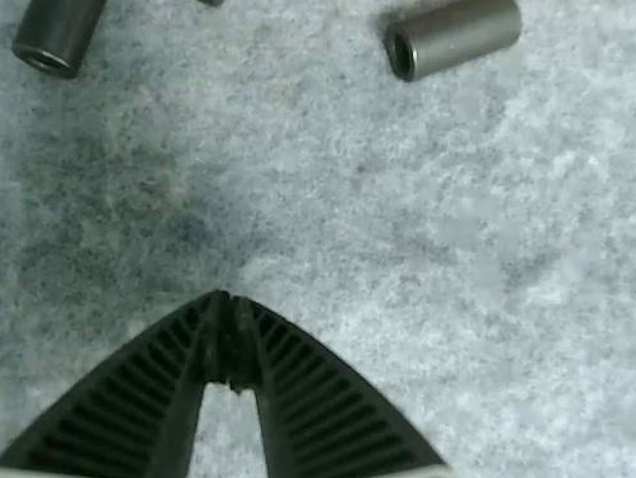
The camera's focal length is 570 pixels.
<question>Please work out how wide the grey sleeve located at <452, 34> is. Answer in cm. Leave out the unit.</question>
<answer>1.8</answer>
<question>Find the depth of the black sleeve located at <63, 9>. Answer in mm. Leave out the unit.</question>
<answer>152</answer>
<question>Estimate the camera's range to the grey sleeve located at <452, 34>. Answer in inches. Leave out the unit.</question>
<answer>6.2</answer>
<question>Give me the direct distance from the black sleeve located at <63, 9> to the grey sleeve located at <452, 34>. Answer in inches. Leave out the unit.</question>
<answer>4.1</answer>
